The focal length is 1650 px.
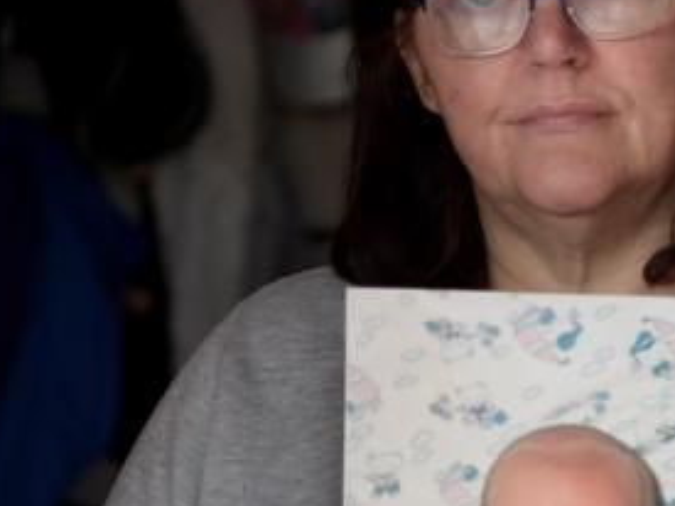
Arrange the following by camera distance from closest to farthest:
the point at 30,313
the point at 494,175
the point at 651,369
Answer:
1. the point at 651,369
2. the point at 494,175
3. the point at 30,313

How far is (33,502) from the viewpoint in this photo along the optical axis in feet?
8.44

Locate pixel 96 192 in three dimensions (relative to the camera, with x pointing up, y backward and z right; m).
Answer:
(0.10, -2.74, -0.39)

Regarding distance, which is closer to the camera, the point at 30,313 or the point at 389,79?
the point at 389,79

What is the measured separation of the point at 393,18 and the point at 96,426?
4.88 ft

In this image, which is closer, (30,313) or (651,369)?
(651,369)

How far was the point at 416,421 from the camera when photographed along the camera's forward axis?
3.03 feet

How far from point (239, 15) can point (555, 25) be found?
5.97 ft

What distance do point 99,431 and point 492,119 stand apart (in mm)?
1640

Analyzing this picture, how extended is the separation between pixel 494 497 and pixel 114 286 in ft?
6.35

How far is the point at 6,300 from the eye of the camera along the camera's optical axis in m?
2.62

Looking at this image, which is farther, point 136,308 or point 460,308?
point 136,308

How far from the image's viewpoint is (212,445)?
1.19 meters

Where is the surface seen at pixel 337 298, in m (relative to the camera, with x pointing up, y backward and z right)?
(-0.03, -1.27, 0.00)

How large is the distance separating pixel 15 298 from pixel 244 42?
1.90ft

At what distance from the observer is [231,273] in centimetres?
282

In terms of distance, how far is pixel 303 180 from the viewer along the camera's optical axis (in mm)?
3035

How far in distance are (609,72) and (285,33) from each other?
1864 millimetres

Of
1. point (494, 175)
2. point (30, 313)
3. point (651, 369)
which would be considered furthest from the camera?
point (30, 313)

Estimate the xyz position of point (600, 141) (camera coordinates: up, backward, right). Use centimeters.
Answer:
(7, -106, 17)

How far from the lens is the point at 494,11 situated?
3.53 ft

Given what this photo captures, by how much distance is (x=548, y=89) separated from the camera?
1.05 m

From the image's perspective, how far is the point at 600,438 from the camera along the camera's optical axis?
89 cm
